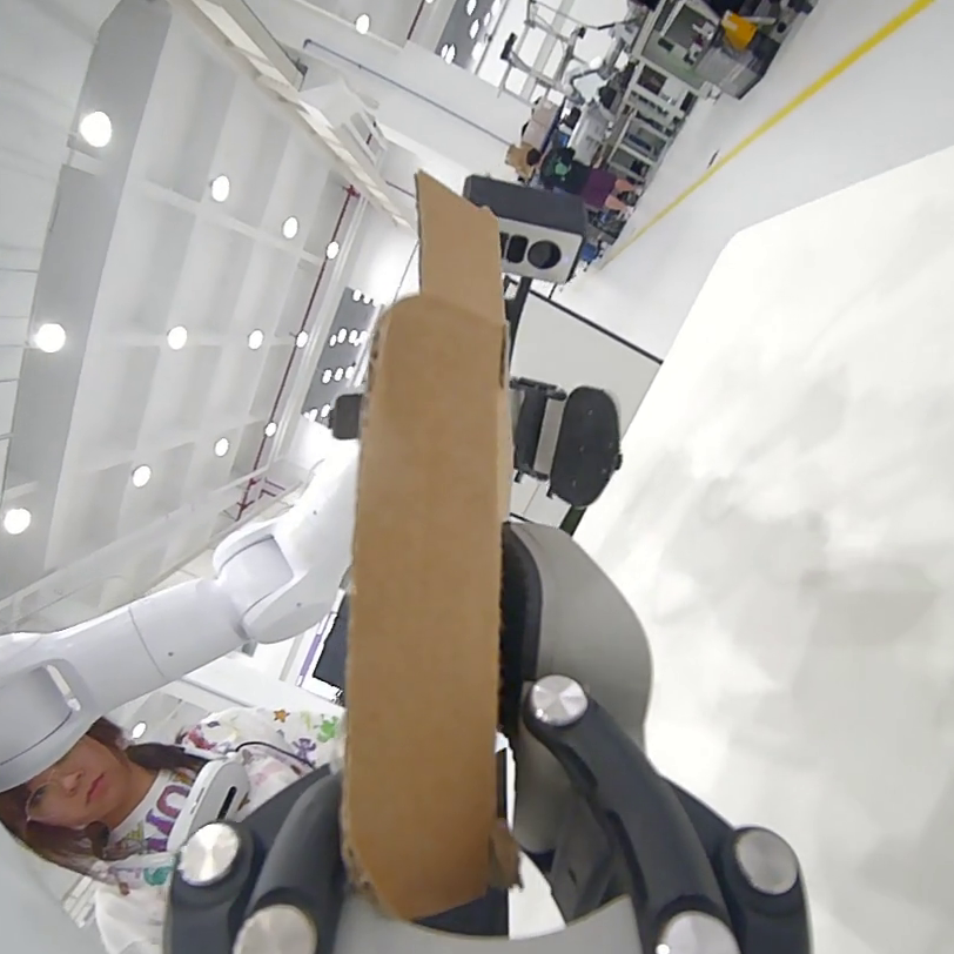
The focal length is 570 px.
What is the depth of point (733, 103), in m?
2.39
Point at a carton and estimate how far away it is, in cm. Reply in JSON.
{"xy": [427, 556], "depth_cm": 7.6}
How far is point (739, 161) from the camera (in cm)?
210.0
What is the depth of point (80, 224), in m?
3.83
